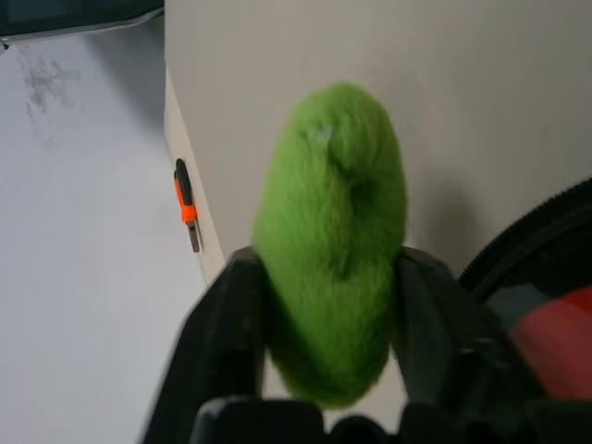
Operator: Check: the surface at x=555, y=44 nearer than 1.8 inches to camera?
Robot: No.
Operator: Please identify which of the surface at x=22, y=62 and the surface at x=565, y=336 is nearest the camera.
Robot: Should be the surface at x=565, y=336.
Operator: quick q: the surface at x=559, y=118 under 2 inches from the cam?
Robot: No.
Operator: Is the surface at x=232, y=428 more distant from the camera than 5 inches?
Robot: No.
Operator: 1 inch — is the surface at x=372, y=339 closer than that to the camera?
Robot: No.
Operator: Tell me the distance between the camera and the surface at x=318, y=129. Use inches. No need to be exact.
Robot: Depth: 3 inches.
